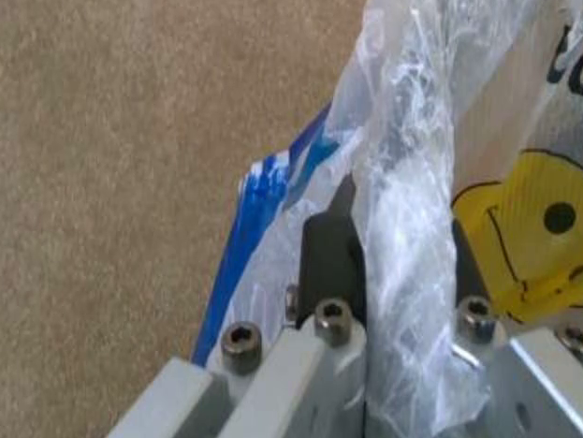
Comparing pixel (534,387) with pixel (185,114), the object at greater depth is pixel (185,114).
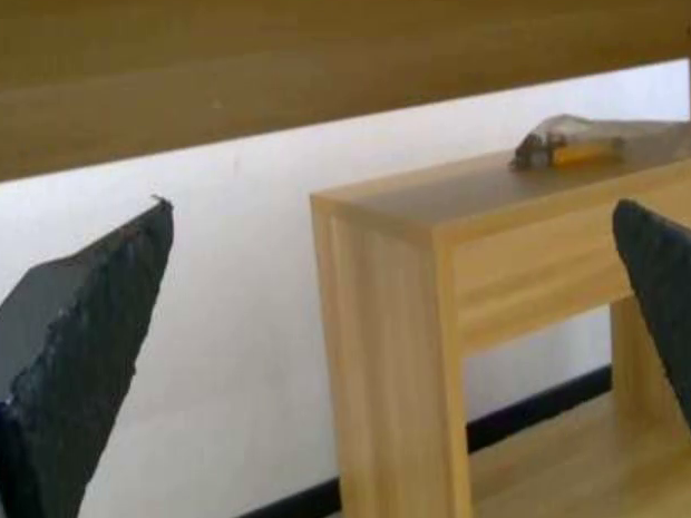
Comparing pixel (488,482) with pixel (440,495), the object at greater depth is pixel (488,482).
